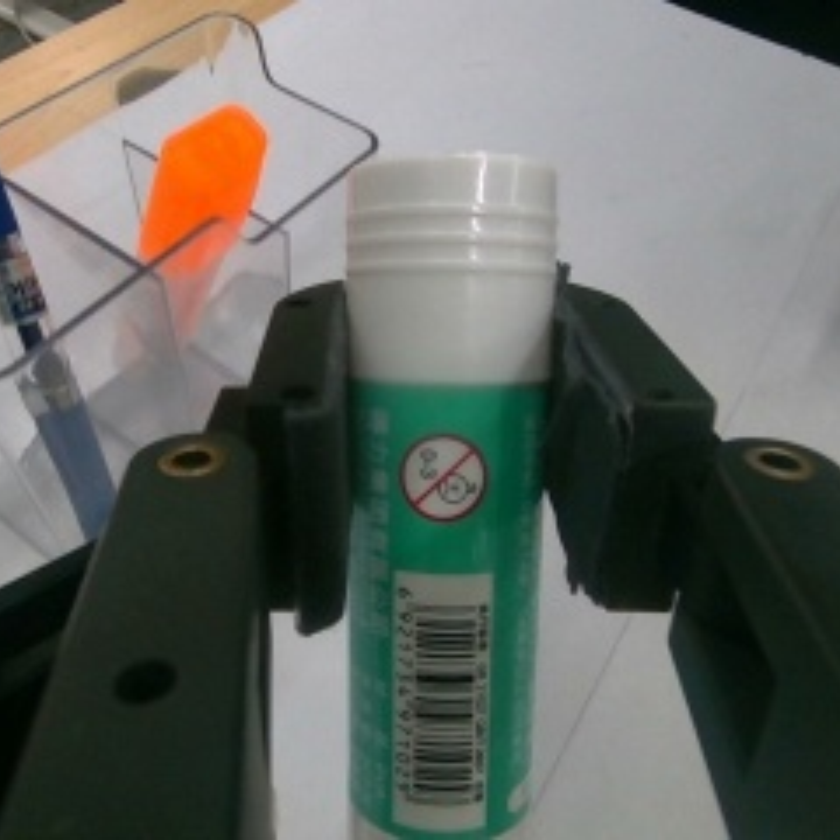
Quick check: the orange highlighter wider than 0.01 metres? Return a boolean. True
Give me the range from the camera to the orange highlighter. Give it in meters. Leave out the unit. 0.163
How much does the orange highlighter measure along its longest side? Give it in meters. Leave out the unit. 0.043
